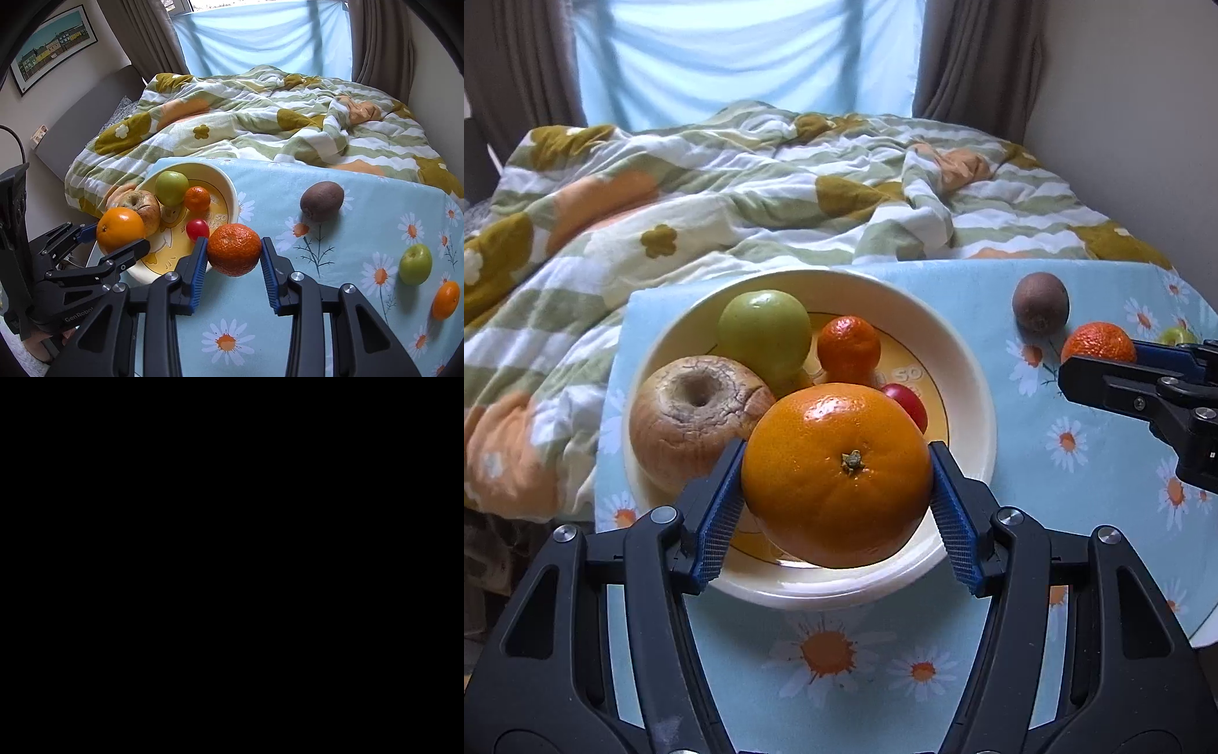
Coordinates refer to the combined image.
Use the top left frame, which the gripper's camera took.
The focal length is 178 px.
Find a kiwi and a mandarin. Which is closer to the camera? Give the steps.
Kiwi: at (321, 201), depth ≈ 19.8 cm
Mandarin: at (235, 250), depth ≈ 10.2 cm
Compare the depths: 10.2 < 19.8
Answer: mandarin
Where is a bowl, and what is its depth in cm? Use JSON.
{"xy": [228, 186], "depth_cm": 24.1}
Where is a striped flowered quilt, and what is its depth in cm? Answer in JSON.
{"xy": [260, 116], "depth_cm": 62.2}
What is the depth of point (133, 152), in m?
0.700
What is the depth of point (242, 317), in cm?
17.5
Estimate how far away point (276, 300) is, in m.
0.069
